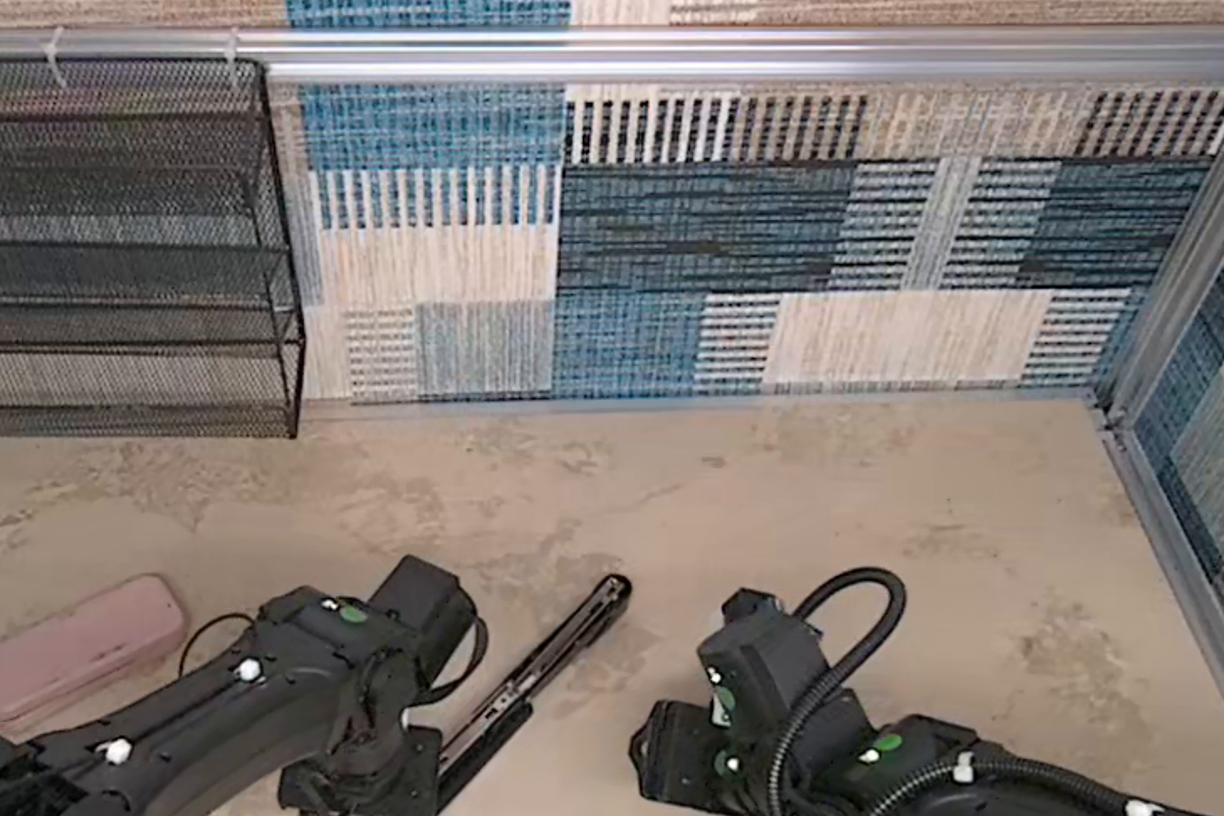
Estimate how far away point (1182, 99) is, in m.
1.052
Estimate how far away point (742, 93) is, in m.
1.038
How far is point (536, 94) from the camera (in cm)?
103.4
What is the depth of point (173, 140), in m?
1.047
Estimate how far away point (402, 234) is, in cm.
113.4
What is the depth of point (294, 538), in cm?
116.5
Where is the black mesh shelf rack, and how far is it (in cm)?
(41, 247), 112.5 cm
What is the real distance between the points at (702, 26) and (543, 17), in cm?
12.5
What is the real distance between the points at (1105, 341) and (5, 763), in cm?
113.5
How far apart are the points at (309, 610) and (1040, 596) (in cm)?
70.9
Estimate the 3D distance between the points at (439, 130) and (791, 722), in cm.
60.1
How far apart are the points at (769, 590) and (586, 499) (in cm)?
33.9
